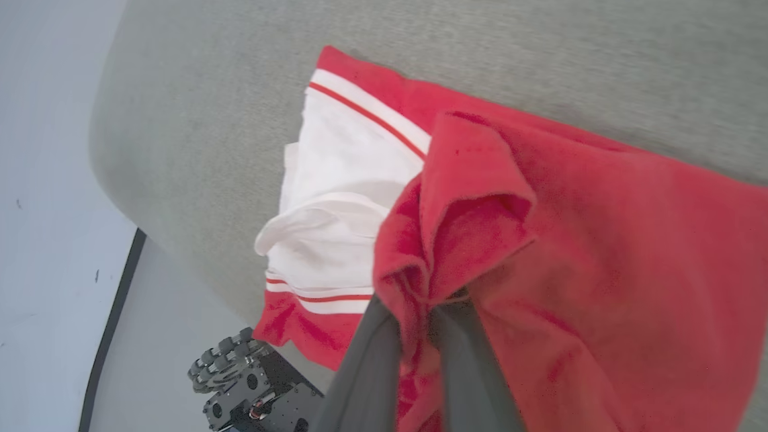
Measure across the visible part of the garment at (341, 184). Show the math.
Actual span: about 16.9 cm
Edge pixels: (280, 344), (375, 99)
Span in the image = sqrt((375 - 280)^2 + (344 - 99)^2) = 263 px
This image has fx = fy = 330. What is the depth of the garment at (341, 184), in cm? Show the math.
Distance = focal length * actual span / span in the image = 330 * 16.9 / 263 = 21.2 cm
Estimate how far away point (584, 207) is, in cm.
14.1
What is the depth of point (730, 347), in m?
0.125
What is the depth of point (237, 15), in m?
0.291
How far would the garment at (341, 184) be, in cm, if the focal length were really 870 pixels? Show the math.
Distance = focal length * actual span / span in the image = 870 * 16.9 / 263 = 55.9 cm
